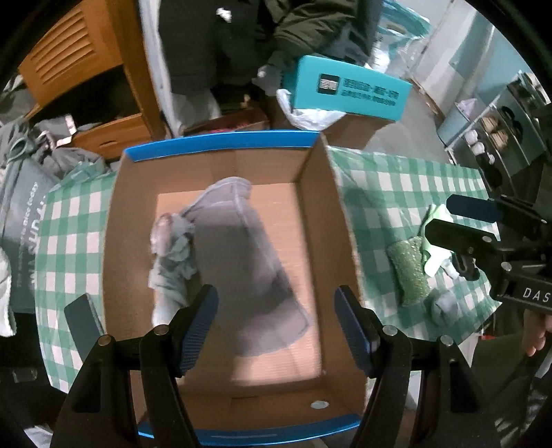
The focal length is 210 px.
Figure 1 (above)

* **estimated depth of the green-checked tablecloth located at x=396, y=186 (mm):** 344
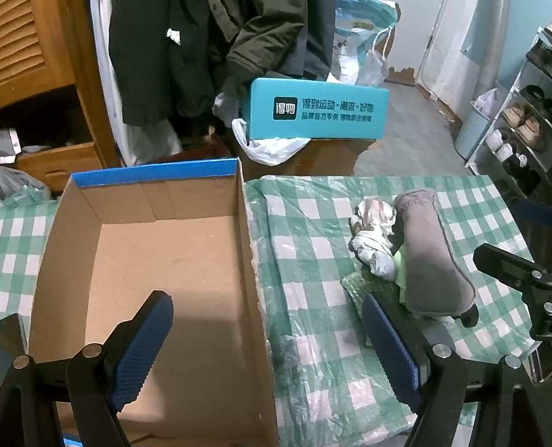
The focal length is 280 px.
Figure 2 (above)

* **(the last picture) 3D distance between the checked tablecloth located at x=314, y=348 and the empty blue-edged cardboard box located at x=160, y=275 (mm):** 215
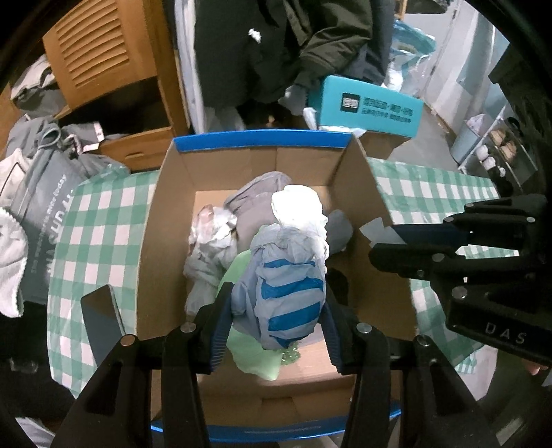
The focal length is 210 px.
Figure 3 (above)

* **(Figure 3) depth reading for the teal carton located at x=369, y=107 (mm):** 443
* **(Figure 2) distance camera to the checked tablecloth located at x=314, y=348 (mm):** 301
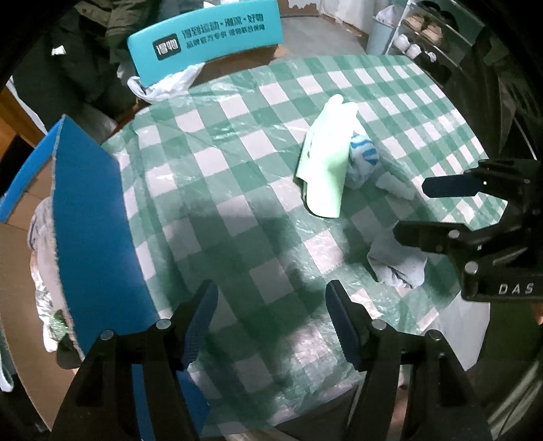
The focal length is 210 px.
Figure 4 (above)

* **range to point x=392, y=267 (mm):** 161
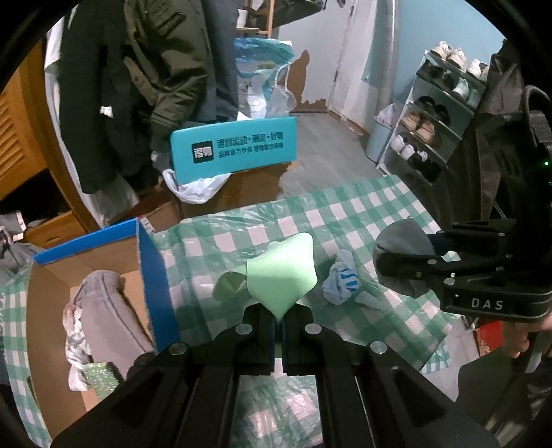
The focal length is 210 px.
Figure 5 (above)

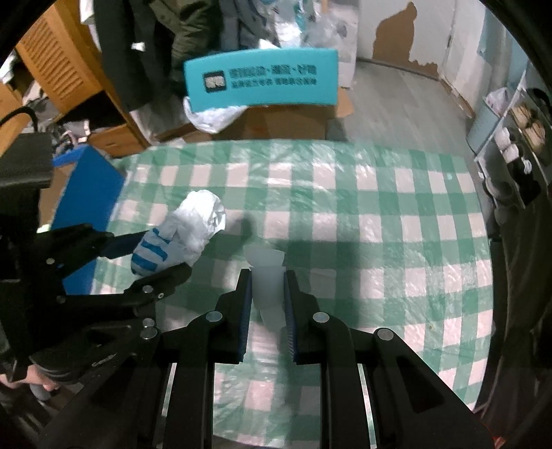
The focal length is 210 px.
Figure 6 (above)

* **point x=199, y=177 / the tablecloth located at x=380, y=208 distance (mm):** 259
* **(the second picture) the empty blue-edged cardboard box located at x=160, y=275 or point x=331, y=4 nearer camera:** empty blue-edged cardboard box located at x=160, y=275
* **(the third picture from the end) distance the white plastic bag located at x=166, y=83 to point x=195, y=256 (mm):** 384
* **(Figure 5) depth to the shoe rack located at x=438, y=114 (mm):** 746
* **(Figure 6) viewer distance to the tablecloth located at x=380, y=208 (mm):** 250
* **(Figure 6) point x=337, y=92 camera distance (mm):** 390
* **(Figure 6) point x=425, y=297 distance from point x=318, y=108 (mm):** 454
